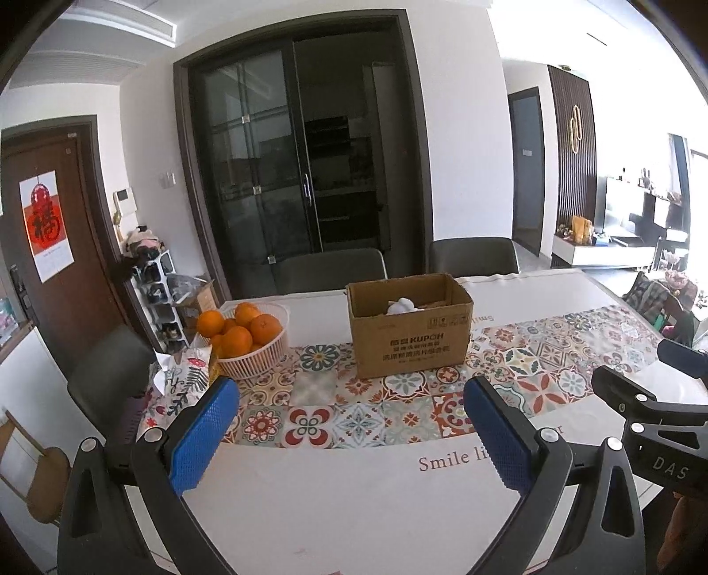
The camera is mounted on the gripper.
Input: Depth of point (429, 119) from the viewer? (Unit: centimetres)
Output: 127.7cm from the camera.
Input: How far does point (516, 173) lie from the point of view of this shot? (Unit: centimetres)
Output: That's 307.8cm.
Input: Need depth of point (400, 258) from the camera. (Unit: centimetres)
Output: The depth is 196.0cm.
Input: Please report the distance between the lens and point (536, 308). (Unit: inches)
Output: That's 26.1in.
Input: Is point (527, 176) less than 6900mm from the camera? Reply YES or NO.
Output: YES
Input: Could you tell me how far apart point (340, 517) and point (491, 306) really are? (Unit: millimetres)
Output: My estimate is 656mm.
